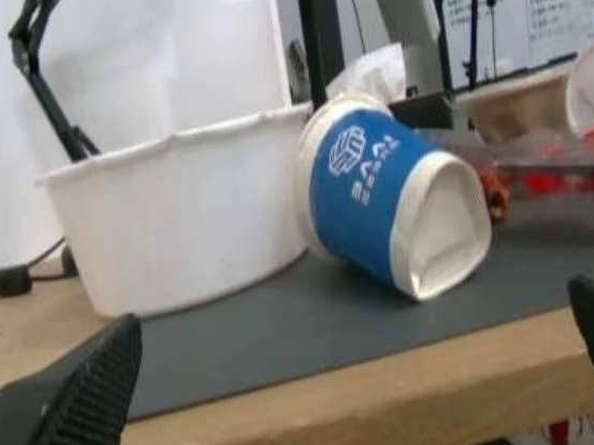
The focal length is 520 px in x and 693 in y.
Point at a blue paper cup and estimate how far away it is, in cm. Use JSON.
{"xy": [389, 204], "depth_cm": 27.1}
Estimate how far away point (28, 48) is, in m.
0.69
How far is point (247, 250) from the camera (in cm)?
36.7
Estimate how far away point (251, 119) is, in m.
0.34
